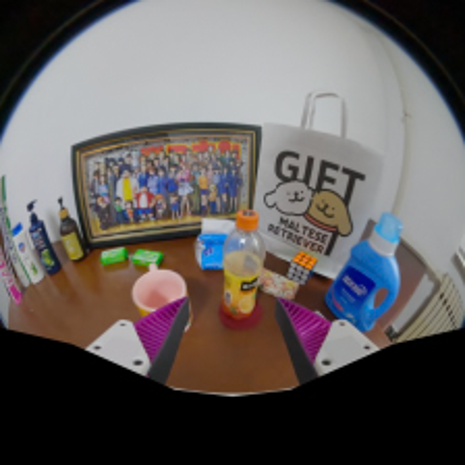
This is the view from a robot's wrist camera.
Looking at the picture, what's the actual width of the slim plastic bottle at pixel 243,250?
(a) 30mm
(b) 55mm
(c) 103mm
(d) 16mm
b
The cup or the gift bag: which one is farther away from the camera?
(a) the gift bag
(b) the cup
a
